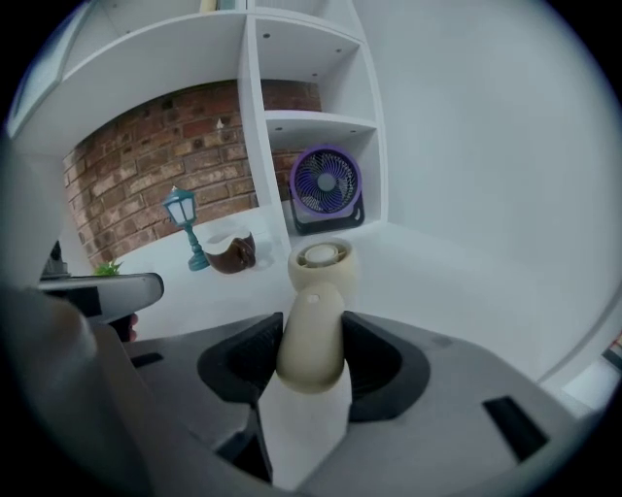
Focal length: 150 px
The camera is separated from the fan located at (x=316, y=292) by 10.4cm.
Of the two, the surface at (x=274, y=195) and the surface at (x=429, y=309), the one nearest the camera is the surface at (x=429, y=309).
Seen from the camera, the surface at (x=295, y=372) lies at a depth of 6.6cm.
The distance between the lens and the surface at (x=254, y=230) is 45.0cm.
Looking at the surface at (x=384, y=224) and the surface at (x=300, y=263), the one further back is the surface at (x=384, y=224).
